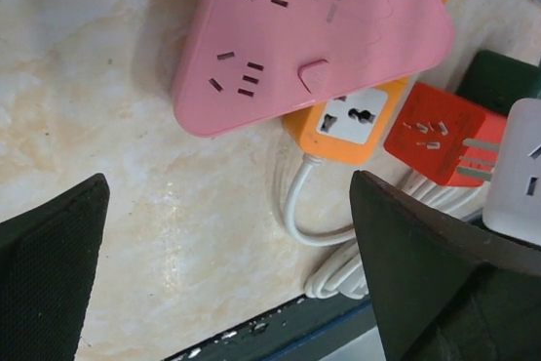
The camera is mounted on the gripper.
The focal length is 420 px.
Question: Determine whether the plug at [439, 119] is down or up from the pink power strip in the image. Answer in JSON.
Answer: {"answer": "down"}

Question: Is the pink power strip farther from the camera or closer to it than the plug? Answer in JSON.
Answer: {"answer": "closer"}

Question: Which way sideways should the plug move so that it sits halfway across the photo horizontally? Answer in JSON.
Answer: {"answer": "left"}

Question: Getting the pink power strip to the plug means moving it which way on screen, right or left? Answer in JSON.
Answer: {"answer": "right"}

